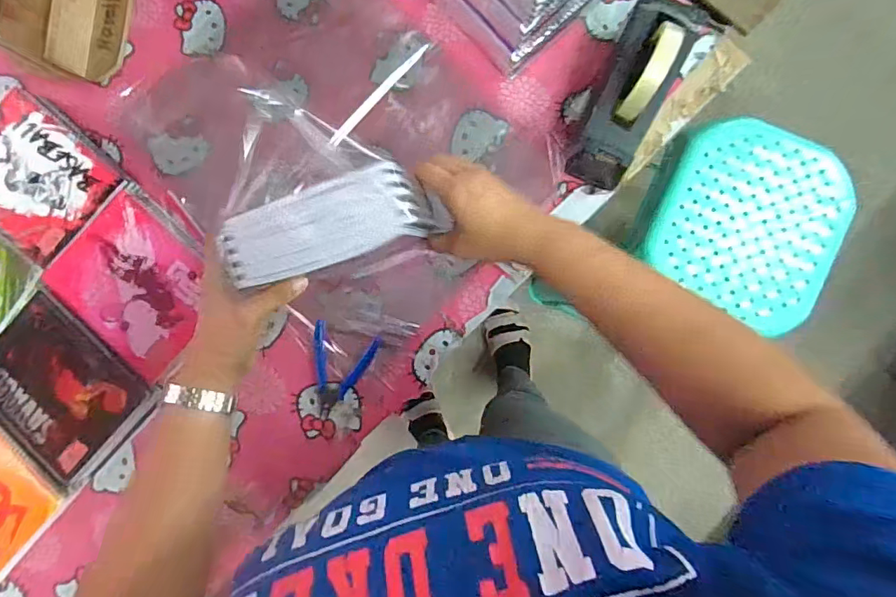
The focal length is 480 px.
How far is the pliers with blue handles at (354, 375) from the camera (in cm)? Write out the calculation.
Opposite edges: (323, 321), (323, 413)
True size ≈ 12.0 cm
Size in the image = 413 - 321 = 92 px
Distance from the camera = focal length * true size / size in the image = 480 * 12.0 / 92 = 62.6 cm
